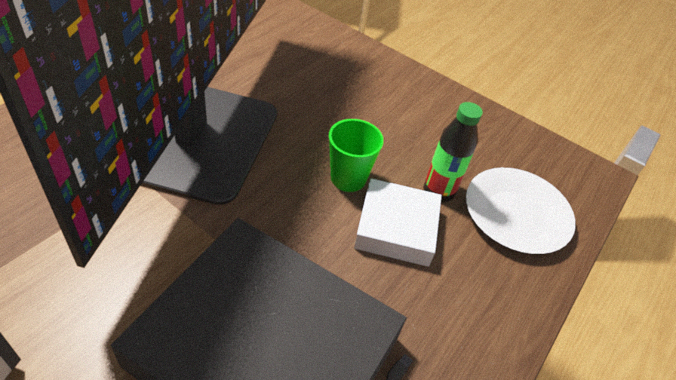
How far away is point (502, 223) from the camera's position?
2.491 ft

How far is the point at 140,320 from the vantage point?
0.55 metres

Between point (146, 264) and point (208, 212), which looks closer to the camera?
point (146, 264)

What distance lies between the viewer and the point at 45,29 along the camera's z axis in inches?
15.54

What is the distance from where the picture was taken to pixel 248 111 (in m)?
0.84

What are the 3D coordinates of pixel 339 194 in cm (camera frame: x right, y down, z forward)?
(0.2, 0.7, 76.4)

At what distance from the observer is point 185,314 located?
0.56 metres

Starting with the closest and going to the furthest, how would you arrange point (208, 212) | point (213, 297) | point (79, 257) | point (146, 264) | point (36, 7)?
point (36, 7) < point (79, 257) < point (213, 297) < point (146, 264) < point (208, 212)

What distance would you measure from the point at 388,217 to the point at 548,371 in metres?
1.12

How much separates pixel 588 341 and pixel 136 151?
151.3cm

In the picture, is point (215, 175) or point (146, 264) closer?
point (146, 264)

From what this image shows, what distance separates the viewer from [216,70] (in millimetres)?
768

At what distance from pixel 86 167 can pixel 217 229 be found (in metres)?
0.23

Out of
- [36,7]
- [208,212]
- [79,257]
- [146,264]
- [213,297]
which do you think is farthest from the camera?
[208,212]

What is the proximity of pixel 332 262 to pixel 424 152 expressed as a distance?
0.845 ft

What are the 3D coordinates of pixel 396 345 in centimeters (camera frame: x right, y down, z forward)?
(6.7, 18.0, 62.3)

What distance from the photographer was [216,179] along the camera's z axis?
0.74 m

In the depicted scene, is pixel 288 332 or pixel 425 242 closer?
pixel 288 332

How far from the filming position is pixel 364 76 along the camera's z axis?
37.51 inches

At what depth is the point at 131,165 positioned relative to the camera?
58.5 cm

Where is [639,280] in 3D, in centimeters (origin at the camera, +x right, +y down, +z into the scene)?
(101.0, 30.2, 181.0)

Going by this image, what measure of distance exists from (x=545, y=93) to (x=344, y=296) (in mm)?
2151

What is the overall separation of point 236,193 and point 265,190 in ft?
0.14
